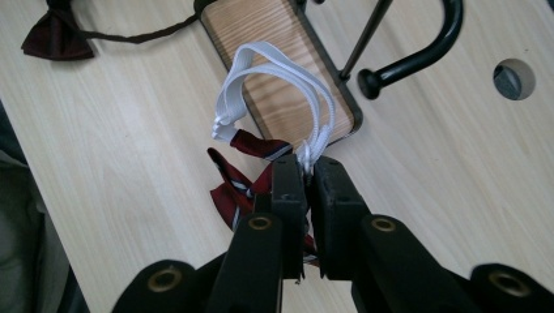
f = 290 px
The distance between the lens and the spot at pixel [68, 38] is 295 mm.
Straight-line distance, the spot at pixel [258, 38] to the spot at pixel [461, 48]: 231 mm.
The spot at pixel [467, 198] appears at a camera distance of 303 mm.
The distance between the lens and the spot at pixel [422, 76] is 315 mm.
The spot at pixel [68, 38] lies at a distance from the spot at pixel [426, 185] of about 409 mm.
